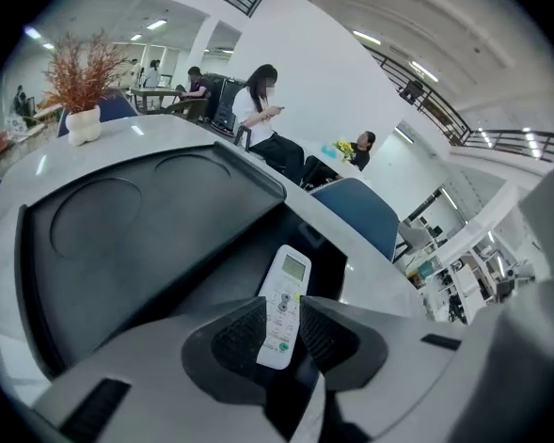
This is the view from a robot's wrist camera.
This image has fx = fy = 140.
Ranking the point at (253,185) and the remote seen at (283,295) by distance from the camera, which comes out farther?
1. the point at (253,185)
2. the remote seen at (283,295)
1.
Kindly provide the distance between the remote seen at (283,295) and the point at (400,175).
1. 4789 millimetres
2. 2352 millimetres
1.
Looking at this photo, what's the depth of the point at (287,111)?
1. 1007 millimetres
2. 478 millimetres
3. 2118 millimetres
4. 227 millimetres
3.
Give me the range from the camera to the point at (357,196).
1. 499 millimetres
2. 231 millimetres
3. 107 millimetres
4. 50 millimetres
1.
